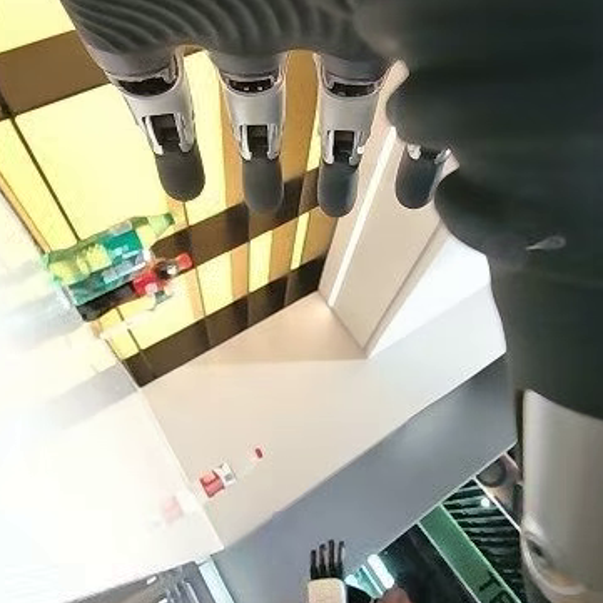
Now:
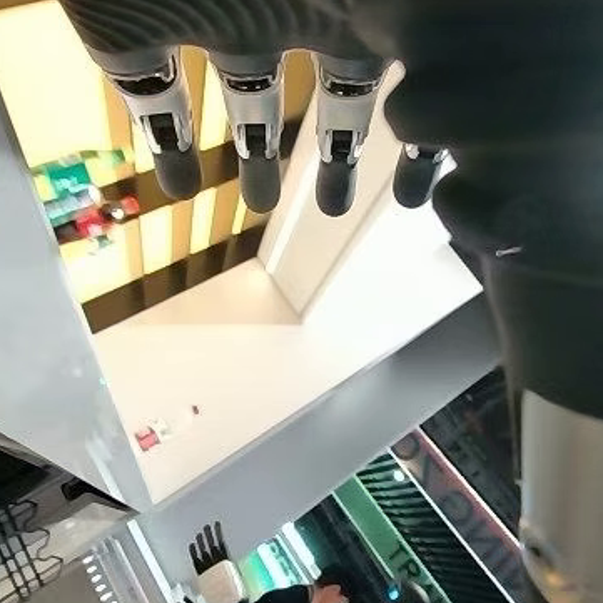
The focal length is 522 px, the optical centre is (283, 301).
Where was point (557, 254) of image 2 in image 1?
on the gripper
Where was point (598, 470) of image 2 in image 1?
on the gripper
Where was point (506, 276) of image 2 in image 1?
on the gripper
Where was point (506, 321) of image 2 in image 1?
on the gripper
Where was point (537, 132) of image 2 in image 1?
on the gripper
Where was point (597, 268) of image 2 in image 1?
on the gripper
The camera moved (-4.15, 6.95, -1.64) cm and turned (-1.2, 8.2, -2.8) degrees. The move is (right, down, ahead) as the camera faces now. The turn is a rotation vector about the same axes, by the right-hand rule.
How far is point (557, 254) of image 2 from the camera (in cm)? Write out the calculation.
Same point in image 1: it moves with the camera, so can't triangulate
Depth by eye ≈ 6.8 cm
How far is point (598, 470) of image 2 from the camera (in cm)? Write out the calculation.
Same point in image 1: it moves with the camera, so can't triangulate
Depth by eye ≈ 8.3 cm
